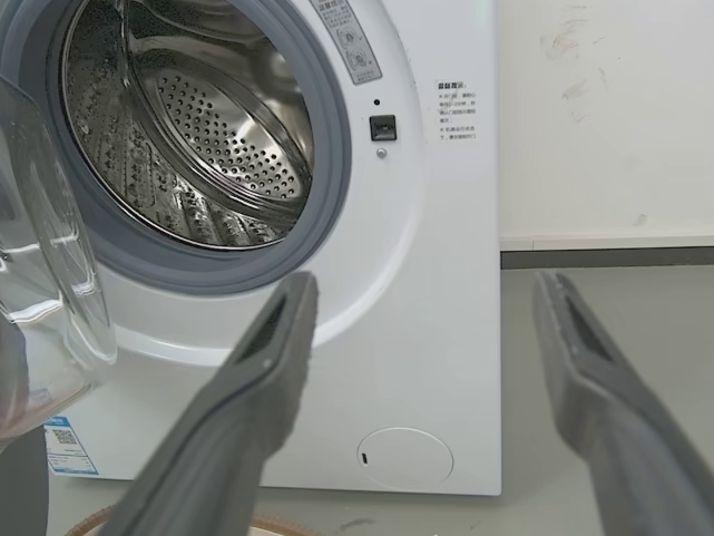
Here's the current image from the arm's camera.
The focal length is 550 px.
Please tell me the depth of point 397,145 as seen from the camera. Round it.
Approx. 47cm.
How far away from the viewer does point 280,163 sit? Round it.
Approx. 92cm.
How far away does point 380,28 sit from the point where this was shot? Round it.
Approx. 43cm.
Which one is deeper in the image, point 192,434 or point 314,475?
Point 314,475.
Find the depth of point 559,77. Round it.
Approx. 94cm.
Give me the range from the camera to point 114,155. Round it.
Approx. 82cm.
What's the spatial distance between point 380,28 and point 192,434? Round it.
Approx. 41cm.
